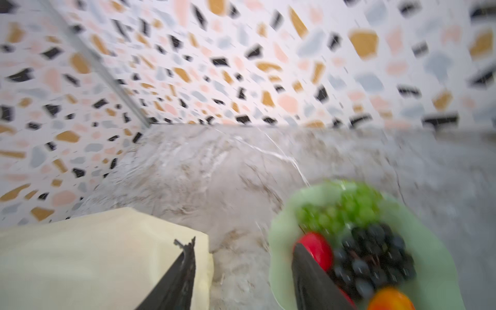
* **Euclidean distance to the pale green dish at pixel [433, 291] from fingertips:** 27.6 centimetres
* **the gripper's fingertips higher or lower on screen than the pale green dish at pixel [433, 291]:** higher
